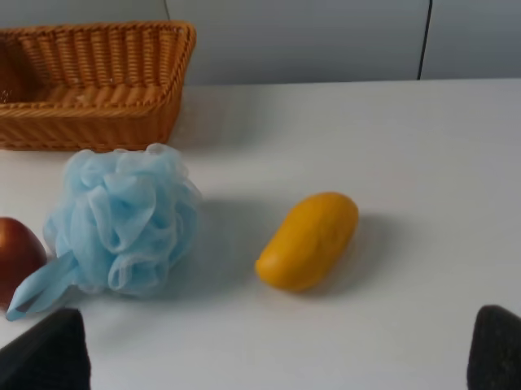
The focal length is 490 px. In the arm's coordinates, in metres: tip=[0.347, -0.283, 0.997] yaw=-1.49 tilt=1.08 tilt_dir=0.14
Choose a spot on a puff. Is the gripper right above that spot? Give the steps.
Puff: at (123, 220)
Spot straight below the gripper: below the image
Gap right in the image ≈ -0.140 m
Gap up in the image ≈ 0.193 m
Image right, in the arm's axes = (cos(yaw), sin(yaw)) = (cos(-1.49), sin(-1.49)) = (0.081, -0.997)
Image up, in the arm's axes = (-sin(yaw), cos(yaw)) = (0.997, 0.081)
Move = gap right × image right + gap up × image up = -0.140 × (0.081, -0.997) + 0.193 × (0.997, 0.081) = (0.181, 0.155) m
Target = tip + move = (0.347, -0.283) + (0.181, 0.155) = (0.528, -0.128) m
Length of the move = √(0.181² + 0.155²) = 0.238 m
Lined up (within 0.02 m)? 0.238 ≥ 0.02, so no
